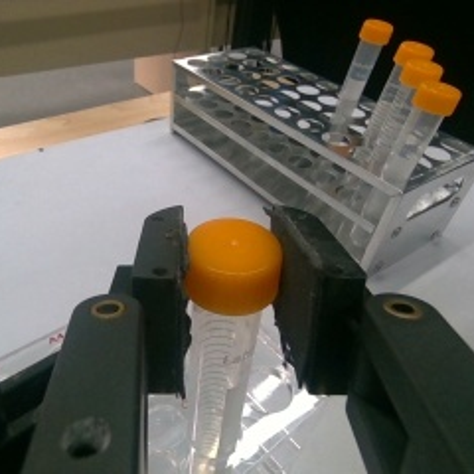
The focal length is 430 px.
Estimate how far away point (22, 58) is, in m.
1.441
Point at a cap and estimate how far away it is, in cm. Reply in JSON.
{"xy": [437, 95], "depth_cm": 22.0}
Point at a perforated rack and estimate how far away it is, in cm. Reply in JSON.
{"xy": [255, 103], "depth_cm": 32.8}
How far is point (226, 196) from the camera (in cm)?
35.7
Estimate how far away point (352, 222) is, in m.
0.281
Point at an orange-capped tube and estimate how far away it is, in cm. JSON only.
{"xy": [232, 281], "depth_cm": 9.0}
